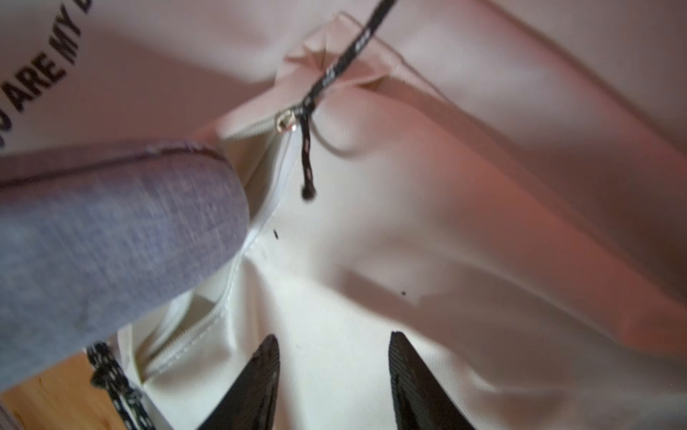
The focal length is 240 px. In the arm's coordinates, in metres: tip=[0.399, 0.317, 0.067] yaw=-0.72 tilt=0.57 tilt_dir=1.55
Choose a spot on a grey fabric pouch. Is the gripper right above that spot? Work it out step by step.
Grey fabric pouch: at (125, 220)
Where the gripper would land: (355, 311)
Gap right in the image ≈ -0.051 m
Gap up in the image ≈ 0.048 m
Image right, in the arm's axes = (cos(yaw), sin(yaw)) = (cos(-0.72), sin(-0.72)) = (0.752, -0.659)
Image up, in the arm's axes = (-sin(yaw), cos(yaw)) = (0.659, 0.752)
Move = gap right · image right + gap up · image up = -0.051 · (0.752, -0.659) + 0.048 · (0.659, 0.752) = (-0.007, 0.070) m
New position = tip + move = (0.399, 0.317) + (-0.007, 0.070) = (0.392, 0.387) m
Length of the move = √((-0.007)² + 0.070²) = 0.070 m
Lined up (within 0.02 m)? 0.070 ≥ 0.02, so no
